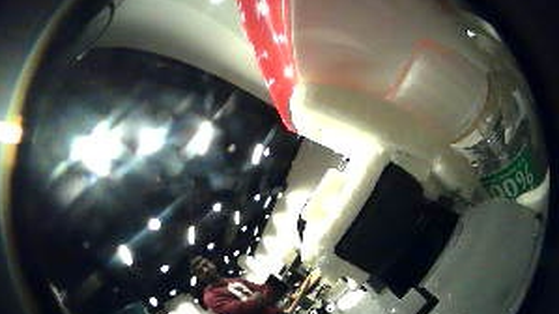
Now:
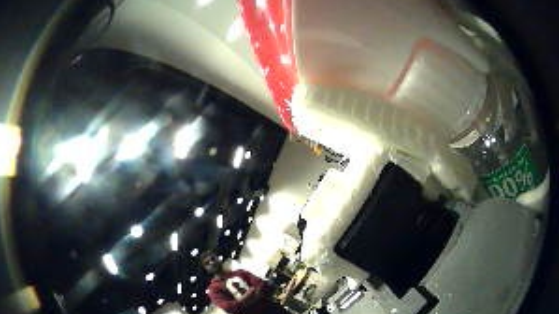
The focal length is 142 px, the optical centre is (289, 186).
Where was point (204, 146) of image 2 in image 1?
[222, 143]
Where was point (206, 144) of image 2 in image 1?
[224, 141]
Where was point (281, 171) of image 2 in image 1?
[299, 169]
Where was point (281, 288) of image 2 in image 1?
[295, 287]
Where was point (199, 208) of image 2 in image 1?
[215, 204]
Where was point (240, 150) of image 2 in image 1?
[259, 147]
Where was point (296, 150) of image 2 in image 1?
[313, 149]
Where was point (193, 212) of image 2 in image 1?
[210, 208]
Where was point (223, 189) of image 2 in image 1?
[241, 186]
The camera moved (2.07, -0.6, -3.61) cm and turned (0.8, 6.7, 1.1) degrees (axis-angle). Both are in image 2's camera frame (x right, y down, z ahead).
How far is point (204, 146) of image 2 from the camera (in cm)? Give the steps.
In image 1: (222, 143)
Lens distortion: too large to triangulate
Depth by eye ≈ 313.3 cm
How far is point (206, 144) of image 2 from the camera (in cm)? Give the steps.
In image 1: (224, 141)
Lens distortion: too large to triangulate
Depth by eye ≈ 315.6 cm
